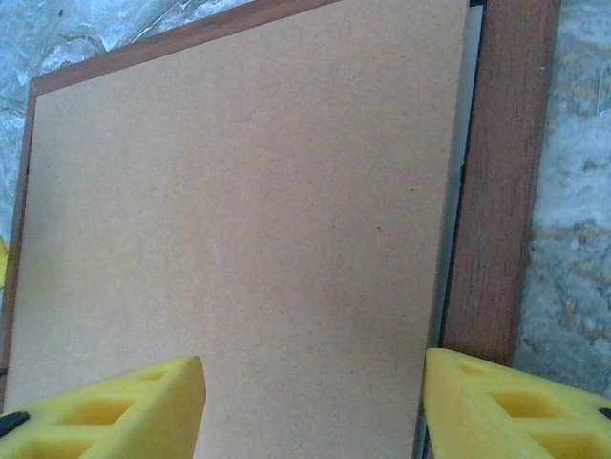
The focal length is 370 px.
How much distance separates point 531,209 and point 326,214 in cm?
6.3

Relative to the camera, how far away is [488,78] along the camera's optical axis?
10.7cm

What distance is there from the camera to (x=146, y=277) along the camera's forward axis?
19.5cm

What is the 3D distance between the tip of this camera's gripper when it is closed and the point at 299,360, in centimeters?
4.4

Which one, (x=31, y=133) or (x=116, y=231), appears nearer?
(x=116, y=231)

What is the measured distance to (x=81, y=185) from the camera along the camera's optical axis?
0.24 metres

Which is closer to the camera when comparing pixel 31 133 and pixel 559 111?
pixel 559 111

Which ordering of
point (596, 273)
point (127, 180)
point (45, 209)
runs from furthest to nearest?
point (45, 209) > point (127, 180) > point (596, 273)

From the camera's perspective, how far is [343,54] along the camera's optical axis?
0.14m

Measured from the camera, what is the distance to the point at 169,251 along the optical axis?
18.5cm

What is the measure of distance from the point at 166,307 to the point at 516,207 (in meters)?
0.16

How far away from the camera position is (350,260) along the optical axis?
0.13 meters

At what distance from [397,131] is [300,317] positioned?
0.240ft

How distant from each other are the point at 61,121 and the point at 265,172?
0.20 meters

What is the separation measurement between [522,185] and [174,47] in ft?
0.60

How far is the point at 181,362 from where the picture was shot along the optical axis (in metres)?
0.09

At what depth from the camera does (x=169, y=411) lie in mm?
74

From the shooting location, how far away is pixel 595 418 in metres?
0.06

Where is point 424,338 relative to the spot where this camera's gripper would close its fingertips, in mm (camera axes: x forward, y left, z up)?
(17, -34, 3)

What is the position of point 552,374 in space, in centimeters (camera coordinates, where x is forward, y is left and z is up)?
(9.3, -6.2, -3.6)

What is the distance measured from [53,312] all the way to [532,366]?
0.28 m

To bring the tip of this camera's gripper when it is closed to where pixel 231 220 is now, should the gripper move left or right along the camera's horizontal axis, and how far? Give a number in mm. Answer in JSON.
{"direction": "left", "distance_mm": 34}

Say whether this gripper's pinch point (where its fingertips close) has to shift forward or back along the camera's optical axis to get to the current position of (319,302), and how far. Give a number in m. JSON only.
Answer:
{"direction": "forward", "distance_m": 0.039}

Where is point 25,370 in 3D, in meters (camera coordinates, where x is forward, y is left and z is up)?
(0.273, 0.208, -0.104)

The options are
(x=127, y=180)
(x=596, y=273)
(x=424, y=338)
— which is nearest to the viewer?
(x=596, y=273)

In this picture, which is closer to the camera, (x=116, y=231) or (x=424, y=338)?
(x=424, y=338)

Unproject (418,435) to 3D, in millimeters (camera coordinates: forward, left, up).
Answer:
(111, -33, -61)
